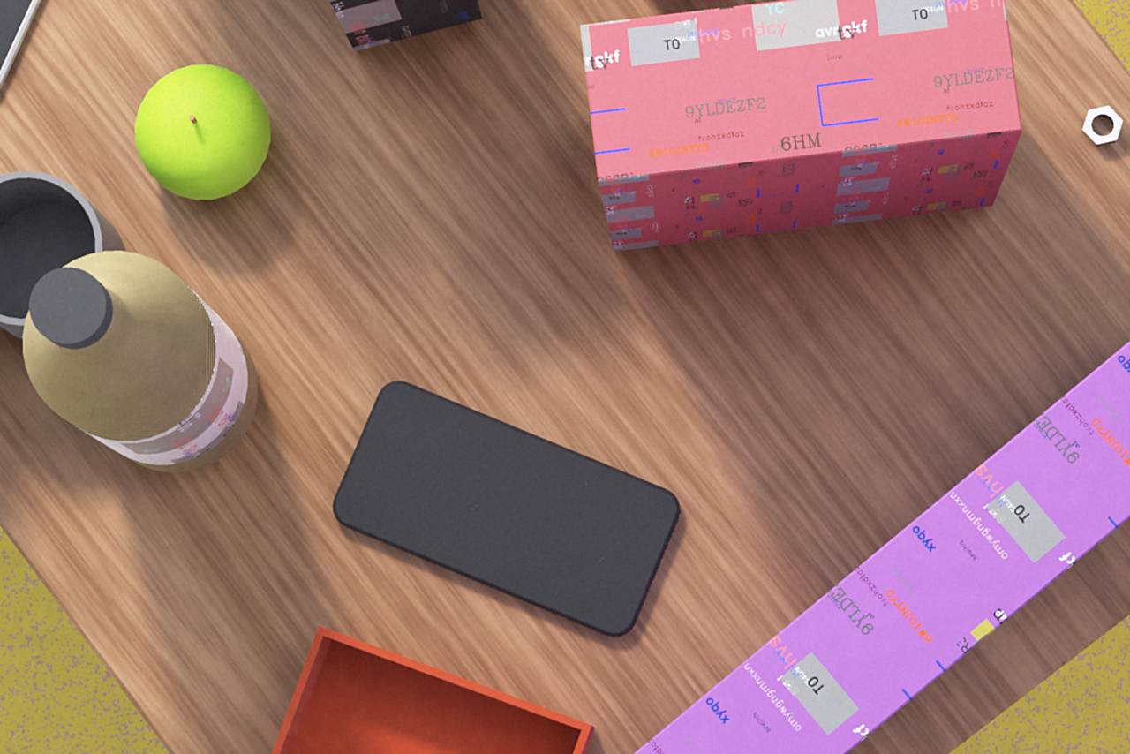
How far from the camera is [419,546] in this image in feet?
6.04

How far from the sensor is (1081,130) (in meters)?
1.86

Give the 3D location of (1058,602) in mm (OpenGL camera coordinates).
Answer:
(223, -102, -1835)

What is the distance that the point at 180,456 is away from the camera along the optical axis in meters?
1.80

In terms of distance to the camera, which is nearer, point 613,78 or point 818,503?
point 613,78

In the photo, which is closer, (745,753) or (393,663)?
(745,753)

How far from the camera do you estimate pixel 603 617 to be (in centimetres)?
183.5

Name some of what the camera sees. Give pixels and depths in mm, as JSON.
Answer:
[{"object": "nut", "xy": [1107, 115], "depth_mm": 1851}, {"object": "phone", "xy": [507, 508], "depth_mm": 1842}]

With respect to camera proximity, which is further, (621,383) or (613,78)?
(621,383)

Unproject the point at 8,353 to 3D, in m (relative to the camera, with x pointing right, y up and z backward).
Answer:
(-0.257, 0.011, -1.869)

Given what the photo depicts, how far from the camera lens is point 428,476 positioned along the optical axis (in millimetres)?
1846

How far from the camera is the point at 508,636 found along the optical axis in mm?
1844

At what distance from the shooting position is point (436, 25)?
73.43 inches

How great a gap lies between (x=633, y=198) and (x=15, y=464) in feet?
1.11

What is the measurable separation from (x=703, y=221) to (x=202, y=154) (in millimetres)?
227

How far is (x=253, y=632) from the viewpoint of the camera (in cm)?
184.9

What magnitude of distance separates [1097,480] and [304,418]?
1.315 feet

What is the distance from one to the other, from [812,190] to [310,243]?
0.835ft
